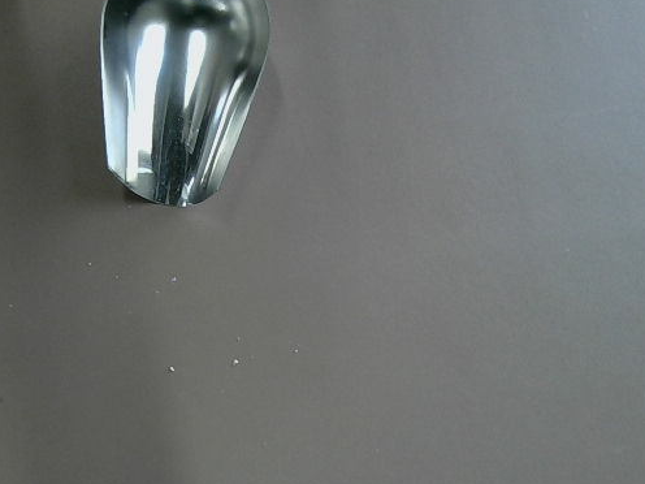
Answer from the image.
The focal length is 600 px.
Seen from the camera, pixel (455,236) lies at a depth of 0.386 metres.
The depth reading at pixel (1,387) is 0.355 metres.
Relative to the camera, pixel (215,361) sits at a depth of 0.367 metres.
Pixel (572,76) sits 0.400 metres from the camera.
